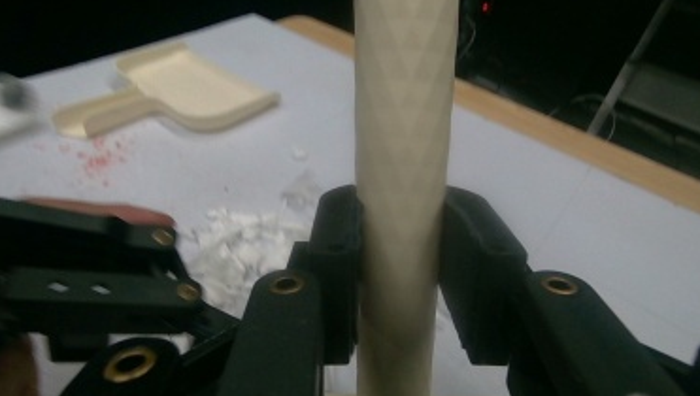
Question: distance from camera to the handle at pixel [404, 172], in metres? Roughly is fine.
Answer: 0.09 m

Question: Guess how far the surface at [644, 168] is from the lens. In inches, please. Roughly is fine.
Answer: 17 in

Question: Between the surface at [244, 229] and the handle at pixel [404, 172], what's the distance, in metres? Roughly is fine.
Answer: 0.24 m

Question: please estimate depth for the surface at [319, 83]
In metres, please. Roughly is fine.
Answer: 0.49 m

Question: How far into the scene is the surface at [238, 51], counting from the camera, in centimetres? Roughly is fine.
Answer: 54 cm

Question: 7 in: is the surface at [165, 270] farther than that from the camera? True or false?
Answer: False

